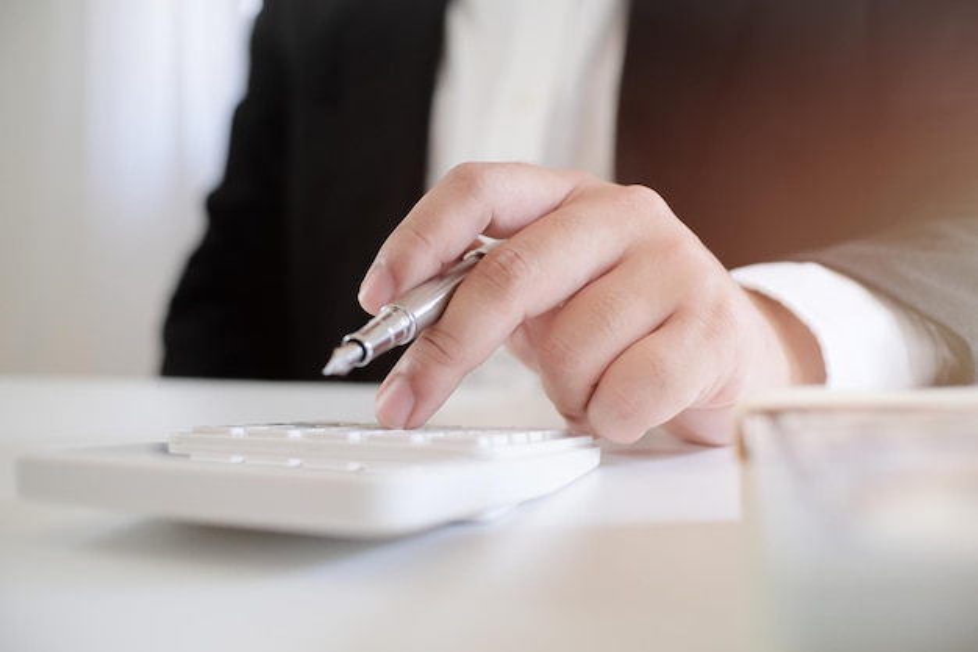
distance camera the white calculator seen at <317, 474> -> The white calculator seen at <317, 474> sits about 25cm away.
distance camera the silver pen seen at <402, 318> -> The silver pen seen at <402, 318> sits about 35cm away.
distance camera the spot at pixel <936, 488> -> The spot at pixel <936, 488> sits about 20cm away.
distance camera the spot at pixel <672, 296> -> The spot at pixel <672, 296> sits about 40cm away.
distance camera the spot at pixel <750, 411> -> The spot at pixel <750, 411> sits about 21cm away.
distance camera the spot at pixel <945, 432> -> The spot at pixel <945, 432> sits about 20cm away.
